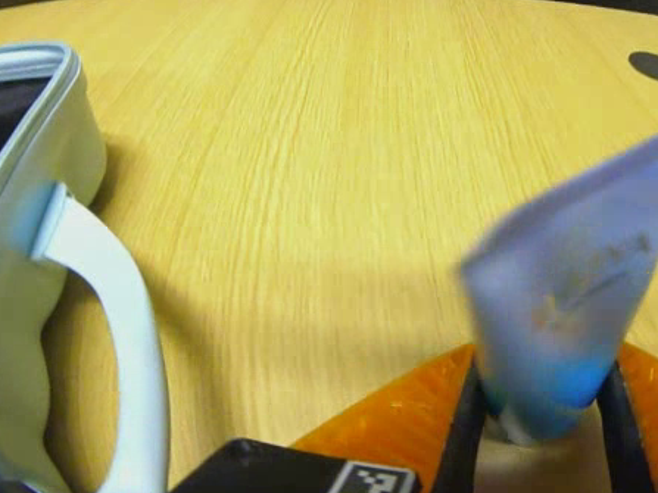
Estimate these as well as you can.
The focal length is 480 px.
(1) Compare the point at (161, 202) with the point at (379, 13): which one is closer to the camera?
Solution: the point at (161, 202)
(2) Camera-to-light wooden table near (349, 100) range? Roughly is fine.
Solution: 26 cm
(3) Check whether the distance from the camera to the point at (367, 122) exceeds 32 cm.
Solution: no
